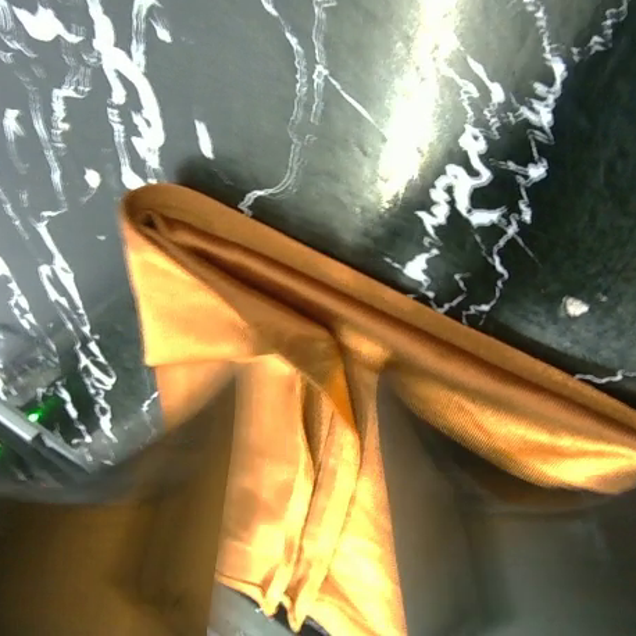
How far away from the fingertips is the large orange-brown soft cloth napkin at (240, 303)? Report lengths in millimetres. 28
